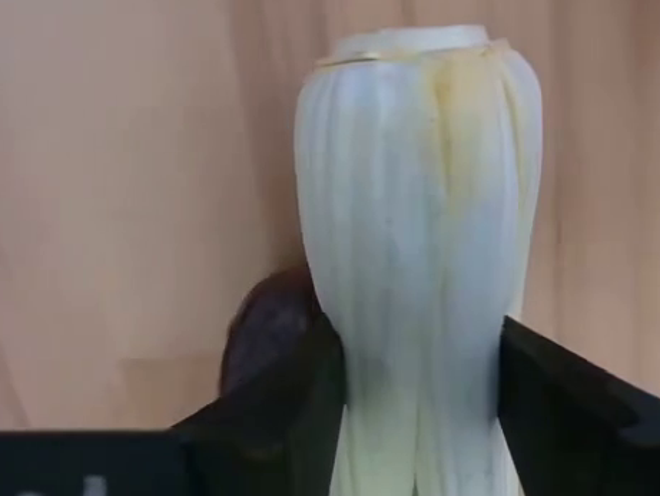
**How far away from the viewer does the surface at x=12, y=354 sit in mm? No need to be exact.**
183

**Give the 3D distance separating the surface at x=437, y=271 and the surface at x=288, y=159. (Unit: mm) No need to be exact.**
74

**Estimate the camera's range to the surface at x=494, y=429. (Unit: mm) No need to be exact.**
96

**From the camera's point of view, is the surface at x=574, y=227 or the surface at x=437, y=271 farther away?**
surface at x=574, y=227

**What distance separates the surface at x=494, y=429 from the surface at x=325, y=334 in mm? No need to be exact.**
42

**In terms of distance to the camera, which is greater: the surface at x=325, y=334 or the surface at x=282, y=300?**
surface at x=282, y=300

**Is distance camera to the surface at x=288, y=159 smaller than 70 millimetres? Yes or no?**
no

